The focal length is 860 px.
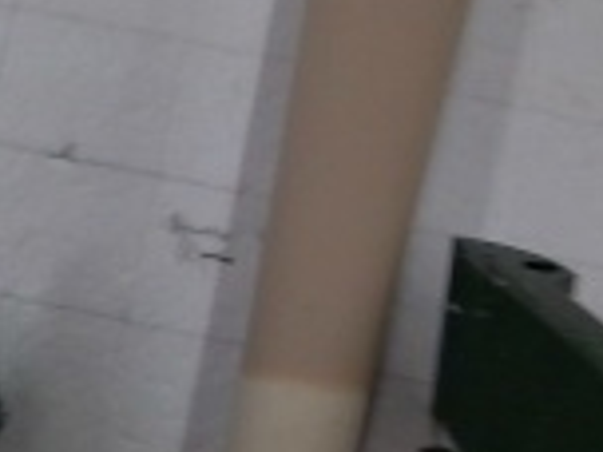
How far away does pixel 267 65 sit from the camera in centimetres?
11.8

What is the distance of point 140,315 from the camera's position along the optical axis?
10.6 cm

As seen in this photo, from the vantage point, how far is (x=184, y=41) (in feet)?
0.385

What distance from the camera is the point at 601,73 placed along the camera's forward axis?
12.7cm

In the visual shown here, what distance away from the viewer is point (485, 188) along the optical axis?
11.9 cm

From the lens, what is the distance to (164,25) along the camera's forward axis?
0.385ft

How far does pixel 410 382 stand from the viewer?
0.110 m

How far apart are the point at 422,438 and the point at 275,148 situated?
4.1 cm

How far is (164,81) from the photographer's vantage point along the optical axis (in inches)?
4.53

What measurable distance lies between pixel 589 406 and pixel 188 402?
1.88 inches

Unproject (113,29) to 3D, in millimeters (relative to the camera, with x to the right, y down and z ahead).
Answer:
(-26, -27, 116)

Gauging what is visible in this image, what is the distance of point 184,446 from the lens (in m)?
0.103

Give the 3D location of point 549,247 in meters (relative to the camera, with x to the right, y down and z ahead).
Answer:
(0.031, 0.003, 0.119)

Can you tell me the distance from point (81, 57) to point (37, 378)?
43 mm

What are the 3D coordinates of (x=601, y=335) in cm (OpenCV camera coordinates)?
(2.5, 0.9, 7.9)
